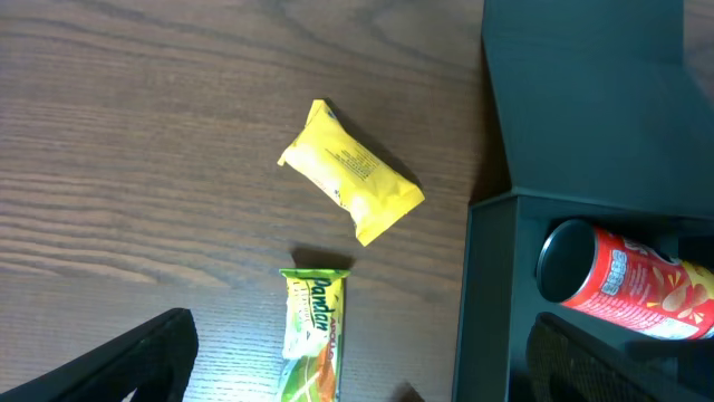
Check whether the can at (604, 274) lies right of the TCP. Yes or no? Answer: Yes.
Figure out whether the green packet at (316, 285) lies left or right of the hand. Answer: Left, judging by the image.
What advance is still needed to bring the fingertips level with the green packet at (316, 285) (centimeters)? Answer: The green packet at (316, 285) is 15.0 cm ahead.
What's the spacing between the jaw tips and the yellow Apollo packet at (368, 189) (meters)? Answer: Around 0.192 m to the yellow Apollo packet at (368, 189).
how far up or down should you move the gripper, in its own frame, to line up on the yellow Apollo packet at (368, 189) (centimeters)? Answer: The TCP, moving up or down in the tool frame to center on the yellow Apollo packet at (368, 189), needs to go 4.3 cm down.
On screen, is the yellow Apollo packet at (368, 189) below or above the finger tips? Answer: In the 2D image, the yellow Apollo packet at (368, 189) is above the finger tips.
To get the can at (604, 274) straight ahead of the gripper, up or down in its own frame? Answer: In gripper coordinates, the vertical direction toward the can at (604, 274) is down.
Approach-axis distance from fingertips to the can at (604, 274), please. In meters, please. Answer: 0.132 m.
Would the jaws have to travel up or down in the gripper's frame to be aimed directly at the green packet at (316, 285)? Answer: To aim directly at the green packet at (316, 285), the end effector must shift, in its own frame, down.
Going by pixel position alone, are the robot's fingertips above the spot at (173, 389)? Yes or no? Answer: Yes.
